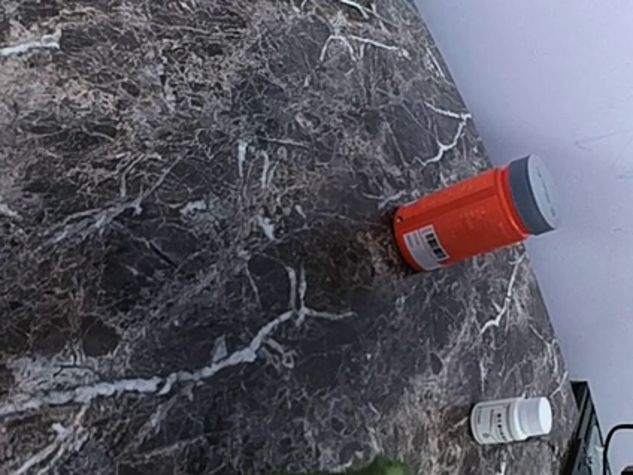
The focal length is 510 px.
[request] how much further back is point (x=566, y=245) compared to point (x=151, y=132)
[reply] 38.8 cm
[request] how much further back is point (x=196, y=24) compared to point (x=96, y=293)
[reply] 8.9 cm
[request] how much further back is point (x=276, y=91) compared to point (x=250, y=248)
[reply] 5.7 cm
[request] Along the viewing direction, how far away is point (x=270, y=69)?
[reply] 31.8 cm
